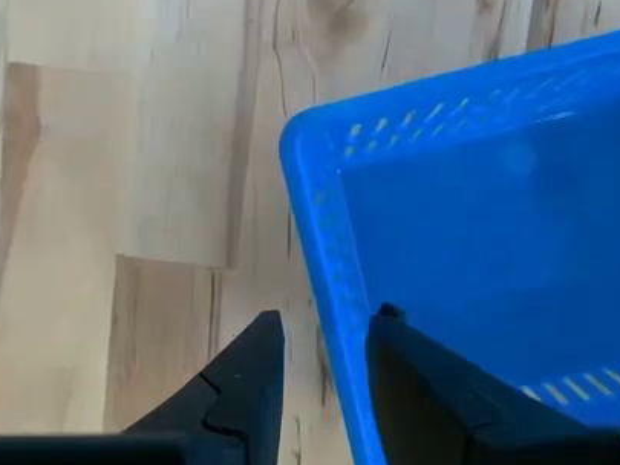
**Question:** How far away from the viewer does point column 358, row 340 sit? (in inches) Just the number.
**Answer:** 5.1

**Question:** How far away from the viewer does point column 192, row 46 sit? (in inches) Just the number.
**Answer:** 6.7

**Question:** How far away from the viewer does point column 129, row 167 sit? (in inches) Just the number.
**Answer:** 6.8

